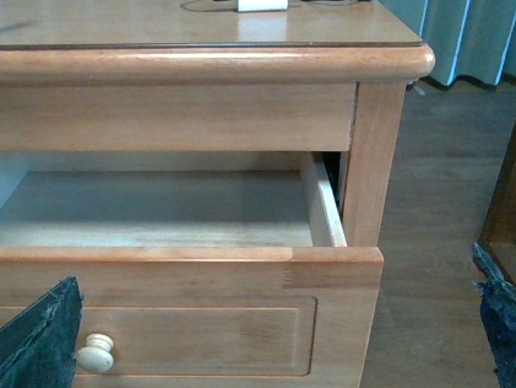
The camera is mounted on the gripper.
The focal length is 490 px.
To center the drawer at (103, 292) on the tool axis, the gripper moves 93 millimeters left and 153 millimeters down.
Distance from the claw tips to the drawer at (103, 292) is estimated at 242 millimeters.
